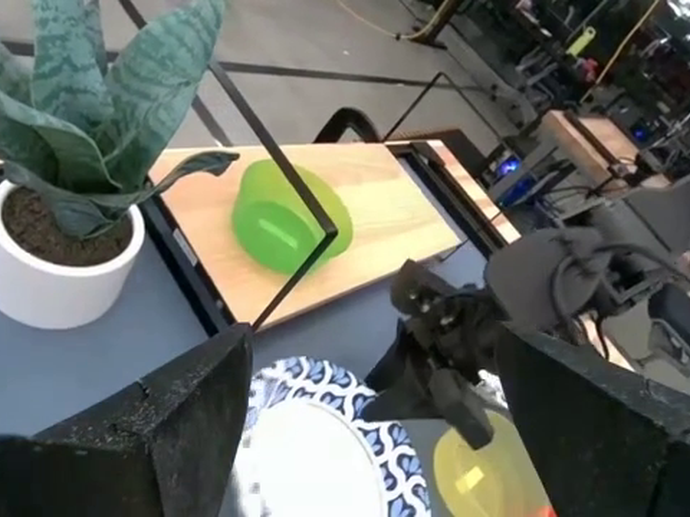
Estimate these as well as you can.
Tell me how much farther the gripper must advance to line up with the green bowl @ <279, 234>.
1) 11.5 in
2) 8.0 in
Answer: 1)
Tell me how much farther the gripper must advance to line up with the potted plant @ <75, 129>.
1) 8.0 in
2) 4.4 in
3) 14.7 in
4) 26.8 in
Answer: 2)
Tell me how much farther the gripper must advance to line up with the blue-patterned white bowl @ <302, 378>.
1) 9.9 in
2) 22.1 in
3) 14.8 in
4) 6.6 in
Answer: 1)
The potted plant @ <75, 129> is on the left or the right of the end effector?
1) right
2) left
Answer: 2)
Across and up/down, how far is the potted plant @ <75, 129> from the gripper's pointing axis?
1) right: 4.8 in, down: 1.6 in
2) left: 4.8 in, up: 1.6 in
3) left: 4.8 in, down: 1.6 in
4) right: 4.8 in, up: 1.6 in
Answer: 2)
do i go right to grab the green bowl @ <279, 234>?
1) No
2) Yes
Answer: 1)
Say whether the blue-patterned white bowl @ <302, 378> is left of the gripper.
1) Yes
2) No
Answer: 1)
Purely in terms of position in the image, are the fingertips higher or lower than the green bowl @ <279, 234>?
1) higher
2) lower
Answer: 2)
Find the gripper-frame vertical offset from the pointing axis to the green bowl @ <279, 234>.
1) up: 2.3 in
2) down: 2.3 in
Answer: 2)
